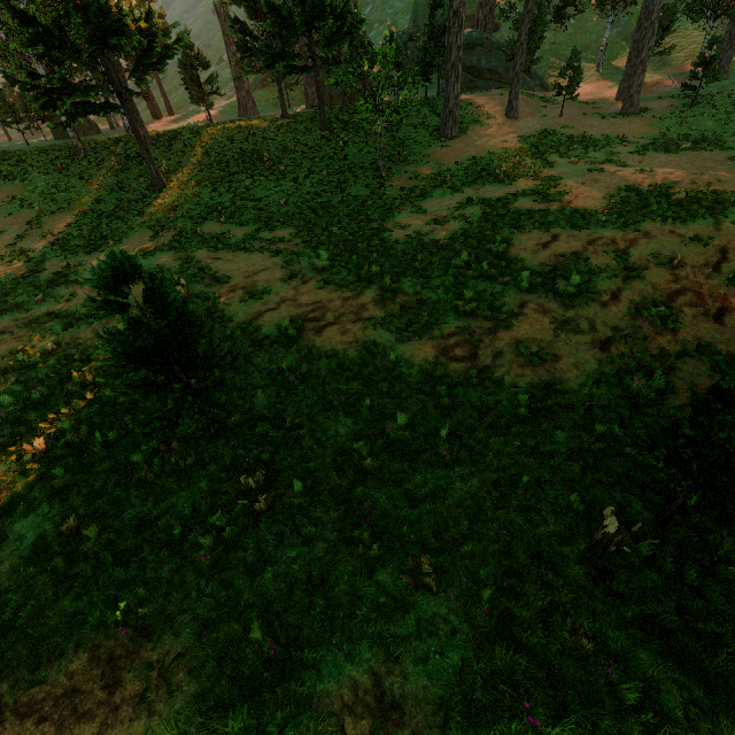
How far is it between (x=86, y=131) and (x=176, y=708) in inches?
1826

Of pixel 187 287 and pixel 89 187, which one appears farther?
pixel 89 187

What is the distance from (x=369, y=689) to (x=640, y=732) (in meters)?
2.59

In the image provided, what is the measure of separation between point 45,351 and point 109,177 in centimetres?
1736

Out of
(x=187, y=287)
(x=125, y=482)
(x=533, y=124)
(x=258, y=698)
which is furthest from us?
(x=533, y=124)

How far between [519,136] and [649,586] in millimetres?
25153

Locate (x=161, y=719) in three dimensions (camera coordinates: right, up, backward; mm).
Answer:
(-2162, -3691, -3854)

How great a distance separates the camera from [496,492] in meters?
5.59

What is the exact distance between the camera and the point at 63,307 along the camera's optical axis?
1221 centimetres

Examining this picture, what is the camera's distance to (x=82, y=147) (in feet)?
76.2

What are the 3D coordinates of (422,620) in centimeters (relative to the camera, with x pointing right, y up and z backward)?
(64, -297, -431)

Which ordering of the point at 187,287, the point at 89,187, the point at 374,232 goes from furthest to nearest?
the point at 89,187 → the point at 374,232 → the point at 187,287

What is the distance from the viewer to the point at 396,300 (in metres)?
10.3

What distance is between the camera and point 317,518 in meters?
5.51

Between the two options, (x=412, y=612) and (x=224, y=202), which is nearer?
(x=412, y=612)

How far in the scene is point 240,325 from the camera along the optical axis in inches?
401

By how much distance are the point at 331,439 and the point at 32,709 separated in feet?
15.5

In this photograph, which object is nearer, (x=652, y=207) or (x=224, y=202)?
(x=652, y=207)

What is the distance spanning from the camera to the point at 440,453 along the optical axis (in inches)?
236

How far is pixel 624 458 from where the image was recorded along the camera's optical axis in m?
6.02

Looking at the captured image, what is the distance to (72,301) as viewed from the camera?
1247 centimetres

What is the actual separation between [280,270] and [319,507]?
9340mm

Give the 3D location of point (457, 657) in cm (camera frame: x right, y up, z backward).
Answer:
(98, -315, -400)
